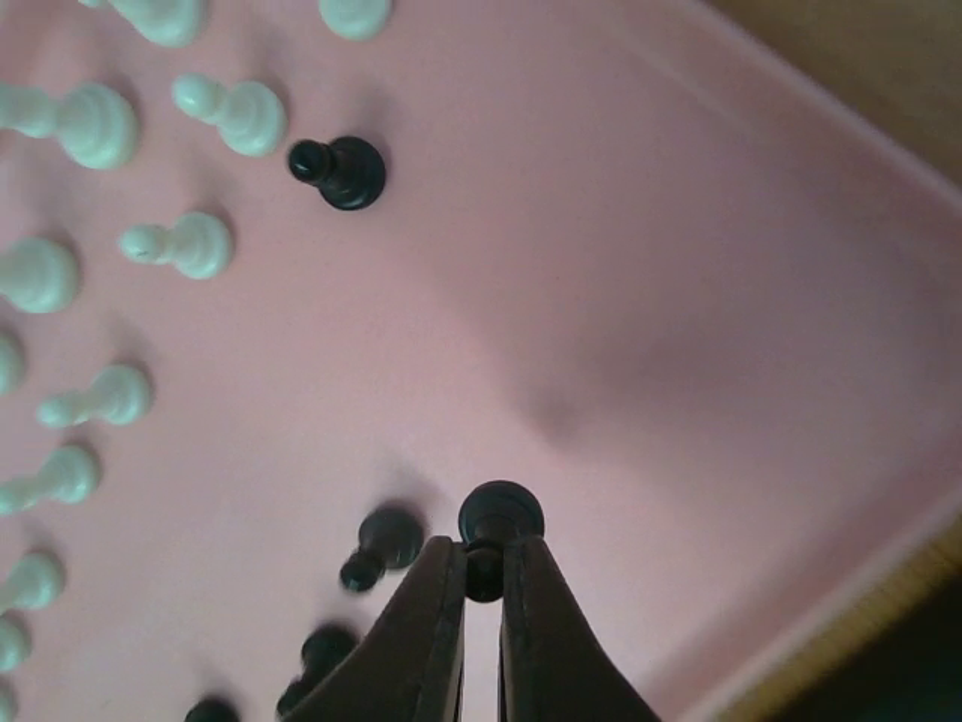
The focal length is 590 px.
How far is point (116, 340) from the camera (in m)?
0.154
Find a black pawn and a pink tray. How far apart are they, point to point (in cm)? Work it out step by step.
Black pawn: pixel (346, 169), depth ~ 11.8 cm
Pink tray: pixel (647, 286), depth ~ 11.9 cm
Gap in the image plane ~ 6.5 cm
Depth gap = 11.9 - 11.8 = 0.1 cm
Total distance = sqrt(gap in the image plane**2 + depth gap**2) = sqrt(6.5**2 + 0.1**2) = 6.5 cm
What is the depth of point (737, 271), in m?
0.114
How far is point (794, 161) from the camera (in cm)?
10.8
